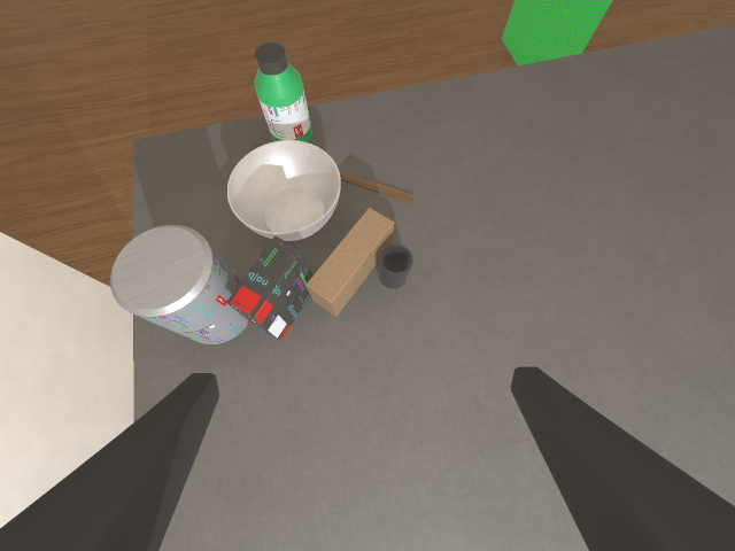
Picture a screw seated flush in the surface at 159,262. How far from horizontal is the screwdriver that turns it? 90 deg
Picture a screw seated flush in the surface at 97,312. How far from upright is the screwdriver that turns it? 90 deg
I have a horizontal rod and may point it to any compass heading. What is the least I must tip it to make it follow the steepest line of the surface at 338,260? 0 deg
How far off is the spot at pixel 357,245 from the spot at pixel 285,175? 5 inches
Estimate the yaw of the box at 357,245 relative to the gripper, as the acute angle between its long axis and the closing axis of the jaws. 53 deg
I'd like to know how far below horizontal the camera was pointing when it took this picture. 68 deg
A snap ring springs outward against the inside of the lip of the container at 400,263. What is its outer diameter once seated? 1 inch
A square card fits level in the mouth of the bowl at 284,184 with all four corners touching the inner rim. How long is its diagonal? 4 inches
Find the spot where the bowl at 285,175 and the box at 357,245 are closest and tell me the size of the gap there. 1 inch
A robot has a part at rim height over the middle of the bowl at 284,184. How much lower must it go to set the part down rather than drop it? 2 inches
